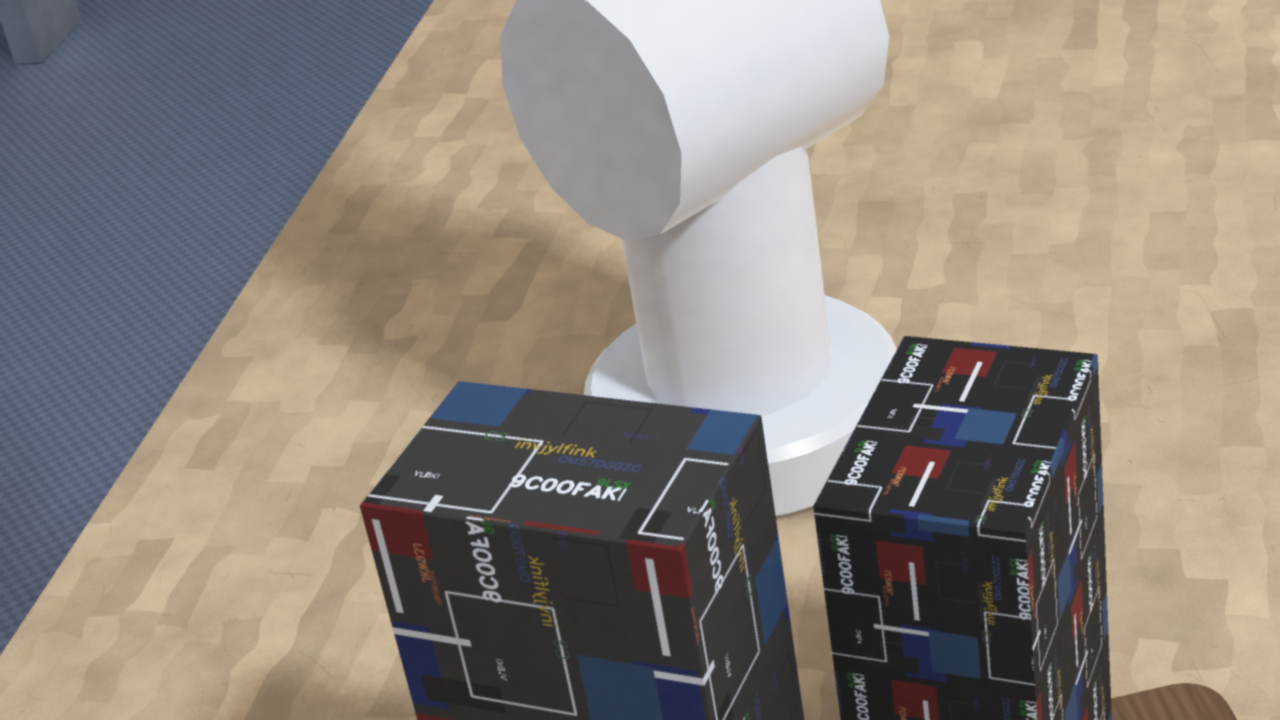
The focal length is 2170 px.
Give an estimate of the distance between pixel (96, 54) and pixel (398, 678). [feet] Just the number.
8.3
how far between pixel (88, 467) and pixel (213, 120)
[feet] Just the number.
2.7
Pixel (705, 698) is it farther from camera than pixel (487, 378)? True or false?
false
If you measured from the camera, how much farther would pixel (88, 467) be than pixel (398, 678) (feet)? Just the number.
4.7
Give me the depth of pixel (96, 54). [feet] Just the number.
10.6
At what distance from the camera does pixel (142, 194) appear (feet)? Just the number.
9.2
Tell me the distance from the viewpoint to pixel (213, 120). [feet] Just the number.
9.7
